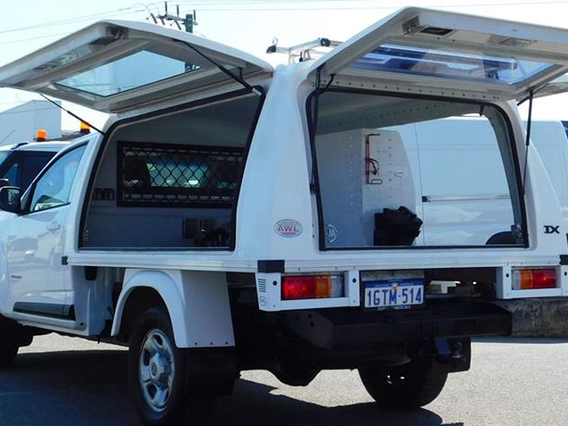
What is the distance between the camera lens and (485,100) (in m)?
6.36

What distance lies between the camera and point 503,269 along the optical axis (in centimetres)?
602

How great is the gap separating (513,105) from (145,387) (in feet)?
10.0

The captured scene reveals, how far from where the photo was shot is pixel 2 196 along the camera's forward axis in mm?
8151

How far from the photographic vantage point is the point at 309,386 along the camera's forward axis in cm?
786

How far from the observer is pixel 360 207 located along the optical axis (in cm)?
665

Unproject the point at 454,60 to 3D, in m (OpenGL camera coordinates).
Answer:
(1.02, 0.91, -5.74)

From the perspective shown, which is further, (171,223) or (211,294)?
(171,223)

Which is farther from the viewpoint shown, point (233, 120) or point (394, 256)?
point (233, 120)

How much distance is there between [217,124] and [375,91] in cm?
237

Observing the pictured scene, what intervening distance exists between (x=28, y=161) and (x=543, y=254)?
8.67m

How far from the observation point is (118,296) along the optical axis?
22.9 ft

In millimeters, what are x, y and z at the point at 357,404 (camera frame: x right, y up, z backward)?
(545, -1427, -7178)

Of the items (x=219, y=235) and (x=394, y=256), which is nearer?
(x=394, y=256)

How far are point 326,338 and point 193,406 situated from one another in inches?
44.2

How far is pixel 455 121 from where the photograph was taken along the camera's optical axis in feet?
42.6

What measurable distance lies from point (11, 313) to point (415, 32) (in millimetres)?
4717

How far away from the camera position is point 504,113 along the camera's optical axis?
6437 mm

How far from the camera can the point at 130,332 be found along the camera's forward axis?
6.55 meters

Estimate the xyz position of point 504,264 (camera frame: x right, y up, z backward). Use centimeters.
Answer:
(138, -32, -602)

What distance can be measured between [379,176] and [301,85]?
4.45 feet
